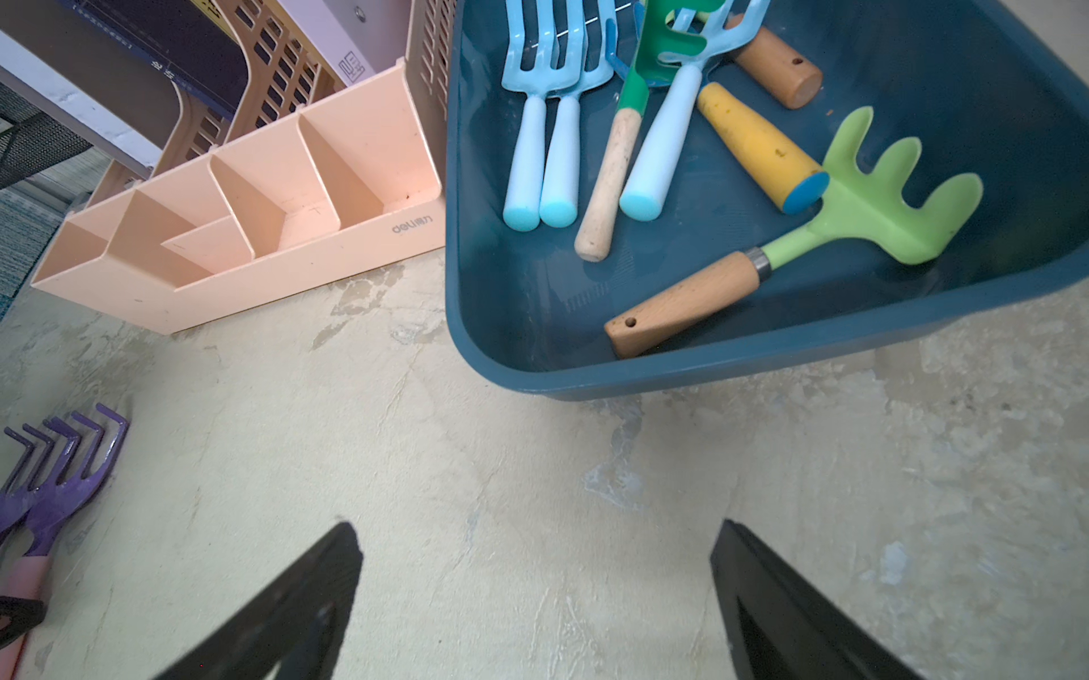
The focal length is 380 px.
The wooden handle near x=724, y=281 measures 2.2 centimetres across.
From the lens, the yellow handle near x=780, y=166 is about 20.6 centimetres away.
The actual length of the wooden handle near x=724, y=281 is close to 8.0 centimetres.
